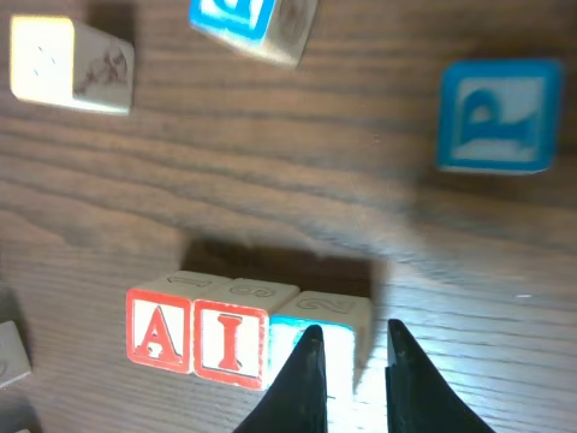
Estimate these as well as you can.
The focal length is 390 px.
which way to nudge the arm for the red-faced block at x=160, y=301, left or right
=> left
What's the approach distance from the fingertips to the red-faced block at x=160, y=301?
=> 0.045 m
